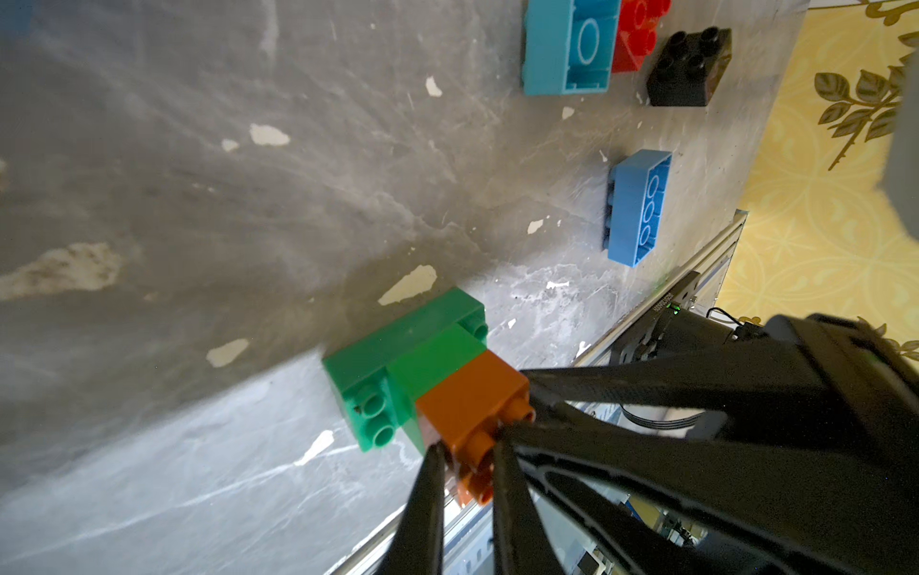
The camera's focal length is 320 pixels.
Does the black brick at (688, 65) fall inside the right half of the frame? Yes
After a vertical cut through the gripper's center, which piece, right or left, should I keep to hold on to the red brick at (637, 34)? Right
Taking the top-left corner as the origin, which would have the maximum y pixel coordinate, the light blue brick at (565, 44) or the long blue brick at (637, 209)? The long blue brick
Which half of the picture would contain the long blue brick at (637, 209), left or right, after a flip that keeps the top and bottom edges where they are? Left
